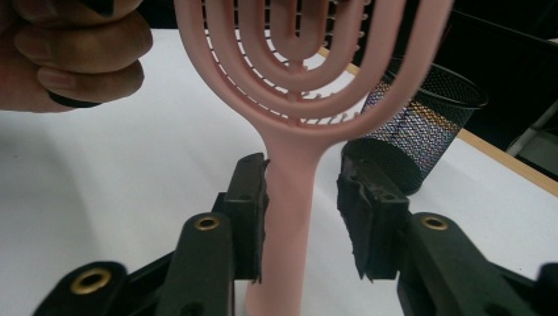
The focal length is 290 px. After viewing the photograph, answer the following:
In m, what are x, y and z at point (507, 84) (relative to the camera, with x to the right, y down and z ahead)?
(1.105, -0.352, 1.370)

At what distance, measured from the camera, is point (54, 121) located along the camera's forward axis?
0.235 metres

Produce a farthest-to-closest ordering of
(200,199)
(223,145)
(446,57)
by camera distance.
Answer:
(446,57), (223,145), (200,199)

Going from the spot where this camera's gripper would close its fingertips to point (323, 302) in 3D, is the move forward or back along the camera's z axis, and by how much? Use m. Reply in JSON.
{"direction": "forward", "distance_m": 0.056}

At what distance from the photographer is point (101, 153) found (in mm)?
220

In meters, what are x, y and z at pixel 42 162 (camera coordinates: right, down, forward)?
(-0.166, 0.003, 0.200)

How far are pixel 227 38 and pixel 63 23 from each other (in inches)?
2.85

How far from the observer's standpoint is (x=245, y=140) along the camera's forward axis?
0.275 m

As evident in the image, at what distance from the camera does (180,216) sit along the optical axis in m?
0.192

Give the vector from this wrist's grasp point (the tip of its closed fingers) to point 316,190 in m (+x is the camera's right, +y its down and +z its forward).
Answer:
(0.023, 0.021, 0.131)

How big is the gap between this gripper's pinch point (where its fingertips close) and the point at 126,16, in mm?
94

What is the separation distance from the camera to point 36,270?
0.147 m

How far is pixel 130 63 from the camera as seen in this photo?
12.4 centimetres

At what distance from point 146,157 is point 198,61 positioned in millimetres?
172

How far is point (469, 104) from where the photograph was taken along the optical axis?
20.2 centimetres

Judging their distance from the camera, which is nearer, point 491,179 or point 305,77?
point 305,77

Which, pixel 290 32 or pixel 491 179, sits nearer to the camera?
pixel 290 32

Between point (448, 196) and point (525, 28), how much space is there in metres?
1.369

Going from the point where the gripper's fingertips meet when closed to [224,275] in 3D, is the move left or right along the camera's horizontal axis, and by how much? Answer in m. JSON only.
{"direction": "left", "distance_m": 0.018}

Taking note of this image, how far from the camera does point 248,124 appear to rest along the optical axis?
0.298 m

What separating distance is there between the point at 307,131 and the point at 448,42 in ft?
6.147

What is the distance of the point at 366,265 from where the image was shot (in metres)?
0.077

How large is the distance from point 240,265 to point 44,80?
0.378 feet

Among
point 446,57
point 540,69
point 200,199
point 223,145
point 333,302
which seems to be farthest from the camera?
point 446,57

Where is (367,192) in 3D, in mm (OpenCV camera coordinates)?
(24, 9, 76)
